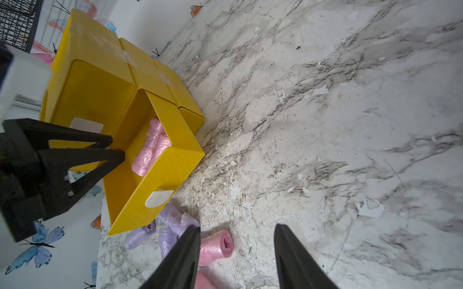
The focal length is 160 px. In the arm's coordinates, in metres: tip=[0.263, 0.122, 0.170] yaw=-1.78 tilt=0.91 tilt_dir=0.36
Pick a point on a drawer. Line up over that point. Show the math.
Drawer: pixel (163, 170)
Where the gripper would land: (301, 210)
Error right in the picture ≈ -0.144 m
Error up in the picture ≈ 0.047 m
Picture right, in the arm's axes = (cos(yaw), sin(yaw)) = (cos(-1.78), sin(-1.78)) = (-0.208, -0.978)
Picture up, in the arm's axes = (-sin(yaw), cos(yaw)) = (0.978, -0.208)
Move = error right * picture right + error up * picture up = -0.144 * (-0.208, -0.978) + 0.047 * (0.978, -0.208) = (0.076, 0.131) m
New position = tip + move = (0.263, 0.122) + (0.076, 0.131) = (0.339, 0.253) m
Distance to move = sqrt(0.076^2 + 0.131^2) = 0.151 m
Lined up before moving (within 0.02 m)? 0.151 >= 0.02, so no
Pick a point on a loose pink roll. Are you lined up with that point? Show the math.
Loose pink roll: pixel (216, 246)
Where the gripper would land: (301, 210)
Error right in the picture ≈ -0.124 m
Error up in the picture ≈ -0.057 m
Picture right, in the arm's axes = (cos(yaw), sin(yaw)) = (cos(-1.78), sin(-1.78)) = (-0.208, -0.978)
Picture up, in the arm's axes = (-sin(yaw), cos(yaw)) = (0.978, -0.208)
Move = error right * picture right + error up * picture up = -0.124 * (-0.208, -0.978) + (-0.057) * (0.978, -0.208) = (-0.030, 0.133) m
New position = tip + move = (0.263, 0.122) + (-0.030, 0.133) = (0.233, 0.255) m
Distance to move = sqrt((-0.030)^2 + 0.133^2) = 0.136 m
Lined up (within 0.02 m)? 0.136 >= 0.02, so no
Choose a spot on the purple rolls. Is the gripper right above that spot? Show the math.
Purple rolls: pixel (174, 217)
Where the gripper would land: (301, 210)
Error right in the picture ≈ -0.239 m
Error up in the picture ≈ -0.027 m
Picture right, in the arm's axes = (cos(yaw), sin(yaw)) = (cos(-1.78), sin(-1.78)) = (-0.208, -0.978)
Picture up, in the arm's axes = (-sin(yaw), cos(yaw)) = (0.978, -0.208)
Move = error right * picture right + error up * picture up = -0.239 * (-0.208, -0.978) + (-0.027) * (0.978, -0.208) = (0.023, 0.239) m
New position = tip + move = (0.263, 0.122) + (0.023, 0.239) = (0.286, 0.361) m
Distance to move = sqrt(0.023^2 + 0.239^2) = 0.240 m
Lined up (within 0.02 m)? 0.240 >= 0.02, so no
